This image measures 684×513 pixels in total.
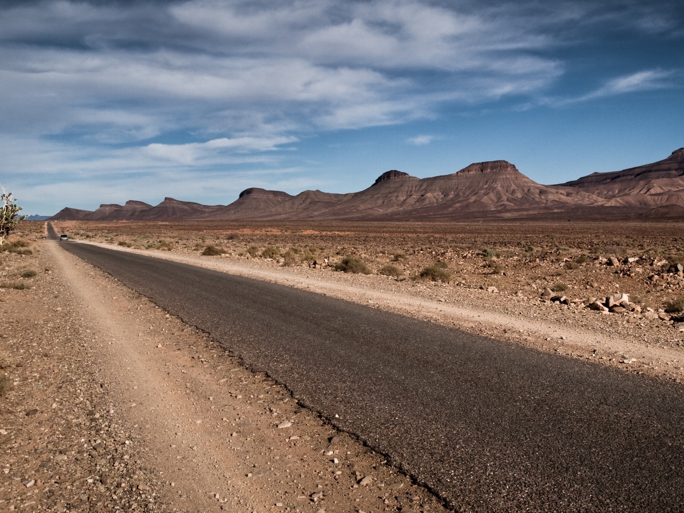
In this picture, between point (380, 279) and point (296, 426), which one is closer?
point (296, 426)

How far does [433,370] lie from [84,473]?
162 inches

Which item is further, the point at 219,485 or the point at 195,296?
the point at 195,296

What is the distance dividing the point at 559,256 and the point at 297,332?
23.5 meters

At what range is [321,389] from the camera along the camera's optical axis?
5.78 m

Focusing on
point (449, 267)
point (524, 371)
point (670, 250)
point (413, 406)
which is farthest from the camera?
point (670, 250)

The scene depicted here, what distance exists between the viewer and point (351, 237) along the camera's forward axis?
211ft

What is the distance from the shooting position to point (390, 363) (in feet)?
22.0

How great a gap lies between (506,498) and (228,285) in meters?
13.0

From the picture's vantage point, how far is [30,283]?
16.5 m

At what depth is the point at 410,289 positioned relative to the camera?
1470cm

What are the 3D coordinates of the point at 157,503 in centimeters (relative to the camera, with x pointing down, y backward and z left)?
(184, -355, 138)

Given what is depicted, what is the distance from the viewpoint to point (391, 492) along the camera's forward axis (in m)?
3.61

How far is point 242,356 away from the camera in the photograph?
7.34 m

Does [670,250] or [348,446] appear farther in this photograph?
[670,250]

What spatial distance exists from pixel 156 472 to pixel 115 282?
46.7 feet

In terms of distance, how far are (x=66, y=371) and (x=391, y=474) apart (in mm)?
5231

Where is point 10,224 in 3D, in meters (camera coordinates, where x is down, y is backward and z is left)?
(-2.42, -36.60, 25.30)

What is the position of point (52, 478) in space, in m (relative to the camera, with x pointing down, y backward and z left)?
(1.83, -3.91, 2.38)

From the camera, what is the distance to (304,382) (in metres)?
6.05

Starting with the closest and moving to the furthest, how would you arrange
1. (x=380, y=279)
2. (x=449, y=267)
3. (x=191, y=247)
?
(x=380, y=279), (x=449, y=267), (x=191, y=247)

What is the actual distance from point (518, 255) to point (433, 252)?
5.64m

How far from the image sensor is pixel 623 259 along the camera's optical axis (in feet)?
73.0
